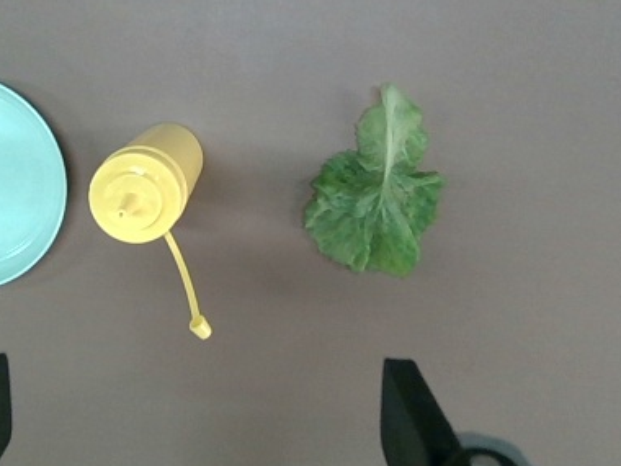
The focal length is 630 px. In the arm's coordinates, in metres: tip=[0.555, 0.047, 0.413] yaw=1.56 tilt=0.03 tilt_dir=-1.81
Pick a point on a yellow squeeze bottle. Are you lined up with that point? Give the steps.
Yellow squeeze bottle: pixel (139, 190)
Where the gripper would land: (240, 159)
Gap right in the picture ≈ -0.061 m
Gap up in the picture ≈ 0.003 m
Picture right, in the arm's axes = (cos(yaw), sin(yaw)) = (cos(1.56), sin(1.56)) = (0.011, 1.000)
Picture up, in the arm's axes = (-sin(yaw), cos(yaw)) = (-1.000, 0.011)
Move = gap right · picture right + gap up · picture up = -0.061 · (0.011, 1.000) + 0.003 · (-1.000, 0.011) = (-0.004, -0.061) m
Goal = tip + move = (0.555, 0.047) + (-0.004, -0.061) = (0.551, -0.014) m
Distance to move = √((-0.004)² + (-0.061)²) = 0.061 m
Lined up (within 0.02 m)? 0.061 ≥ 0.02, so no
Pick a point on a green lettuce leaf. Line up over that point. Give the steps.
Green lettuce leaf: pixel (368, 213)
Where the gripper would land: (240, 159)
Gap right in the picture ≈ 0.114 m
Gap up in the picture ≈ -0.048 m
Picture right, in the arm's axes = (cos(yaw), sin(yaw)) = (cos(1.56), sin(1.56)) = (0.011, 1.000)
Picture up, in the arm's axes = (-sin(yaw), cos(yaw)) = (-1.000, 0.011)
Move = gap right · picture right + gap up · picture up = 0.114 · (0.011, 1.000) + (-0.048) · (-1.000, 0.011) = (0.049, 0.113) m
Goal = tip + move = (0.555, 0.047) + (0.049, 0.113) = (0.604, 0.160) m
Distance to move = √(0.049² + 0.113²) = 0.123 m
Already lined up (within 0.02 m)? 0.123 ≥ 0.02, so no
